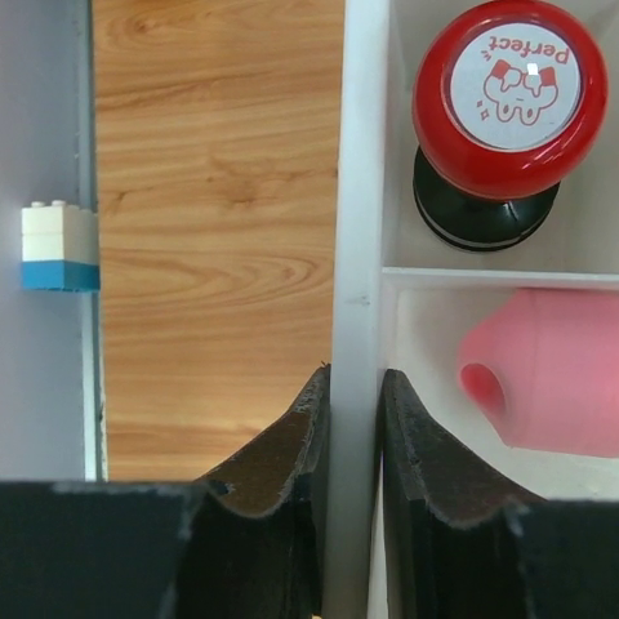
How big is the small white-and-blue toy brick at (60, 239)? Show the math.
Physical size ≈ 6.3 cm
Opposite edges: (60, 200), (60, 290)
Size in pixels = 290 − 200 = 90 px
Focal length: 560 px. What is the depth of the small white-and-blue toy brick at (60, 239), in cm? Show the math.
Distance = focal length × physical size ÷ size in pixels = 560 × 6.3 ÷ 90 = 39.2 cm
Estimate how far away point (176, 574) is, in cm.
3.1
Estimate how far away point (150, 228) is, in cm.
39.7
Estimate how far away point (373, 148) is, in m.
0.116
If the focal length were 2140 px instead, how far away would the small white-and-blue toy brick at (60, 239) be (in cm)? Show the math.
Distance = focal length × physical size ÷ size in pixels = 2140 × 6.3 ÷ 90 = 149.8 cm
